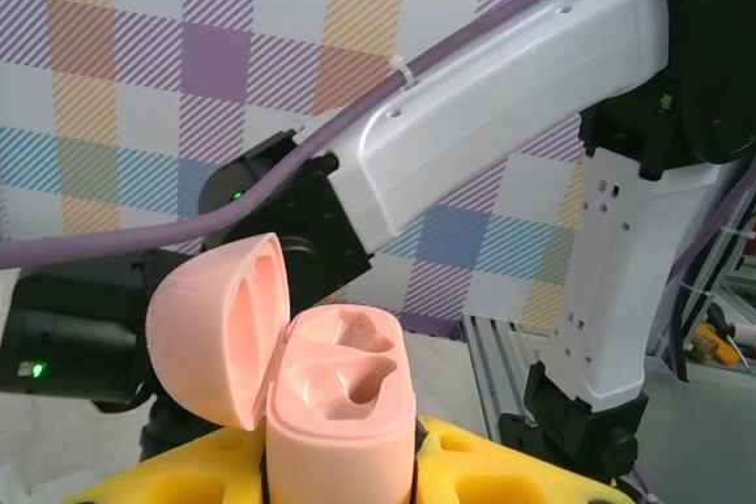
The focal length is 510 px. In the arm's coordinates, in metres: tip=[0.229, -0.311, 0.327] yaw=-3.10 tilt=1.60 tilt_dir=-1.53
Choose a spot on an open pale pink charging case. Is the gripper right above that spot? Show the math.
Open pale pink charging case: pixel (338, 456)
Spot straight below the gripper: (341, 449)
Gap right in the picture ~ -0.004 m
Gap up in the picture ~ -0.025 m
Picture right, in the arm's axes = (cos(yaw), sin(yaw)) = (cos(-3.10), sin(-3.10)) = (-0.999, -0.042)
Picture up, in the arm's axes = (-sin(yaw), cos(yaw)) = (0.042, -0.999)
Move = gap right * picture right + gap up * picture up = -0.004 * (-0.999, -0.042) + (-0.025) * (0.042, -0.999) = (0.003, 0.025) m
Goal = tip + move = (0.229, -0.311) + (0.003, 0.025) = (0.232, -0.286) m
Length of the move = sqrt(0.003**2 + 0.025**2) = 0.025 m
Lined up (within 0.02 m)? 0.025 >= 0.02, so no
